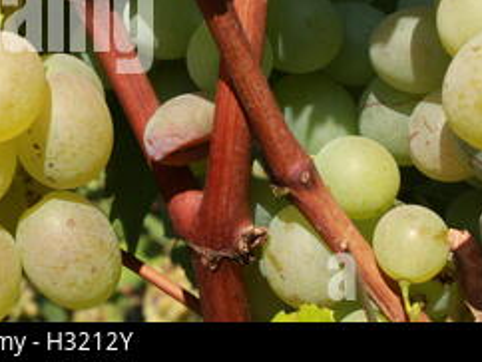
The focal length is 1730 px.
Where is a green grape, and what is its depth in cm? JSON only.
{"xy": [68, 251], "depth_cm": 30.3}
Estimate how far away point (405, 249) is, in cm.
29.3
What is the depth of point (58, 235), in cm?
30.4
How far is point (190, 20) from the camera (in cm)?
32.7
